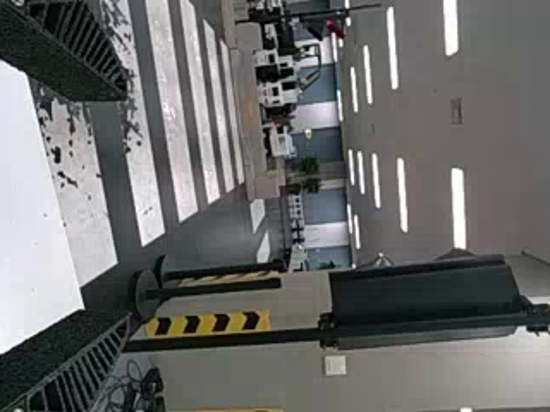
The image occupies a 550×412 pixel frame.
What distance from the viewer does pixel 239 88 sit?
23.318 feet

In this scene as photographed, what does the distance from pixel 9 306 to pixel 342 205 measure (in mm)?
15525

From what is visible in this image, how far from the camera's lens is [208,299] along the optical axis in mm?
2592

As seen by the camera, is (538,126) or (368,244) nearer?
(538,126)

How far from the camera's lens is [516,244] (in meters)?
2.999

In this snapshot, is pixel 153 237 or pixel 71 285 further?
pixel 153 237

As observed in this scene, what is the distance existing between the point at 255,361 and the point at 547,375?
1.766m

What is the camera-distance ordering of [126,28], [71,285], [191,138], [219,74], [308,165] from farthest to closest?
[308,165] > [219,74] > [191,138] > [126,28] > [71,285]

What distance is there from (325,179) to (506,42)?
13.295 meters

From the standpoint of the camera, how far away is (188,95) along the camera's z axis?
149.39 inches

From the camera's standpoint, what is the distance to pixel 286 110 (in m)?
11.364

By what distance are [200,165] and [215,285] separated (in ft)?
6.551

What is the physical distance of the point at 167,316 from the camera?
94.80 inches

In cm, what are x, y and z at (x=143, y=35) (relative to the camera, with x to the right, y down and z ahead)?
(-100.5, -130.8, 281.6)

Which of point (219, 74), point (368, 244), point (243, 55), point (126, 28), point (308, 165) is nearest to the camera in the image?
point (126, 28)

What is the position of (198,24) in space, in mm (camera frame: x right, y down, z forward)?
(-934, -2212, 4505)

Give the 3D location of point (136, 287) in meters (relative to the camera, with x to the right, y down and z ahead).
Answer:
(-0.840, 0.495, 2.249)

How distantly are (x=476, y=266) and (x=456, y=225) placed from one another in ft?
9.641

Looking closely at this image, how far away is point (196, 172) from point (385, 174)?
16.887ft

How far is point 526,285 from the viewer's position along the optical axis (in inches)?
90.40

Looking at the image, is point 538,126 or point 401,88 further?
point 401,88

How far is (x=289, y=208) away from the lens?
16.409m

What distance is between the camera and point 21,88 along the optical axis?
4.449ft
